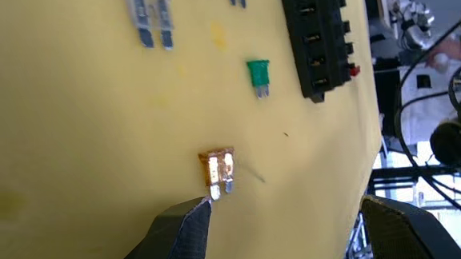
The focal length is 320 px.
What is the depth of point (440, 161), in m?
0.437
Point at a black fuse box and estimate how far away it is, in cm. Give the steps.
Pixel: (317, 28)
Edges: (291, 45), (345, 34)
Size in pixels = sqrt((345 - 291)^2 + (45 - 34)^2) = 55 px
Actual size: about 3.7 cm
Distance from the camera = focal length * actual size / size in pixels = 320 * 3.7 / 55 = 21.5 cm
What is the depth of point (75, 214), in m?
0.073
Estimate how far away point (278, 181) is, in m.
0.171
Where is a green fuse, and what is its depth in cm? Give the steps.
Pixel: (258, 68)
Edges: (258, 60), (258, 97)
Size in pixels = 97 - 60 = 37 px
Actual size: about 1.8 cm
Distance from the camera = focal length * actual size / size in pixels = 320 * 1.8 / 37 = 15.6 cm
